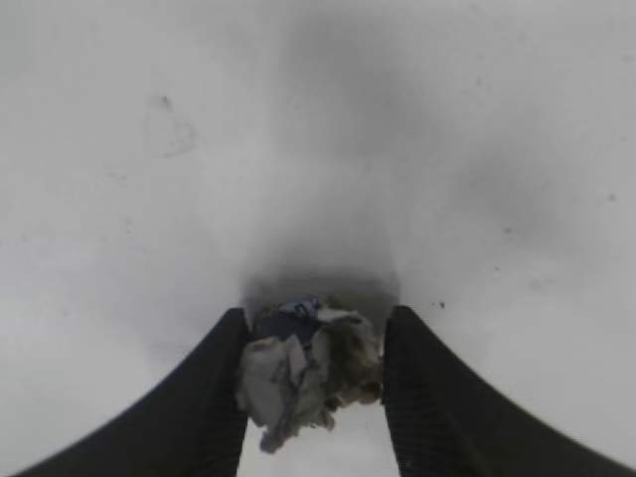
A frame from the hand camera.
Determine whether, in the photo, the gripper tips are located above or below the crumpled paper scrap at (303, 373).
above
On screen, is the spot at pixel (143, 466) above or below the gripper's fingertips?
below
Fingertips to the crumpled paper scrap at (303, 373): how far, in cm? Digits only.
1.9
